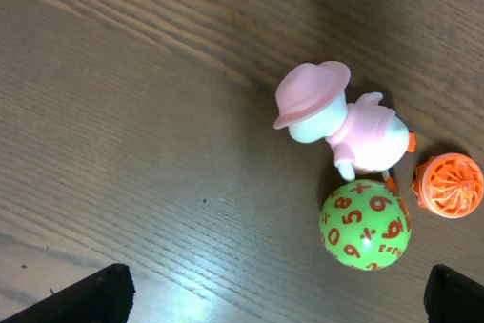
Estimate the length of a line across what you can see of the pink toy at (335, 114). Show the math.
Actual size ≈ 10.2 cm
Endpoints: (285, 78), (397, 160)
Size in pixels = √((397 - 285)² + (160 - 78)²) = 139 px
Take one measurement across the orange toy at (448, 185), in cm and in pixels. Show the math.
Actual size ≈ 5.1 cm
Endpoints: (448, 153), (448, 217)
Size in pixels = 217 - 153 = 64 px
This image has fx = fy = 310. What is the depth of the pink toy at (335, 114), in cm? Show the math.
Distance = focal length × actual size / size in pixels = 310 × 10.2 / 139 = 22.7 cm
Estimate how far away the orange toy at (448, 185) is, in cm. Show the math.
Distance = focal length × actual size / size in pixels = 310 × 5.1 / 64 = 24.7 cm
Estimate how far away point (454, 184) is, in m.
0.243
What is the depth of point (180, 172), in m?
0.258
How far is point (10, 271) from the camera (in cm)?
25.1
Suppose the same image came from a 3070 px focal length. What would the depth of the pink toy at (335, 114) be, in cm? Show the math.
Distance = focal length × actual size / size in pixels = 3070 × 10.2 / 139 = 225.3 cm
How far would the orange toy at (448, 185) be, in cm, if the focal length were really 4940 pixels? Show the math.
Distance = focal length × actual size / size in pixels = 4940 × 5.1 / 64 = 393.7 cm
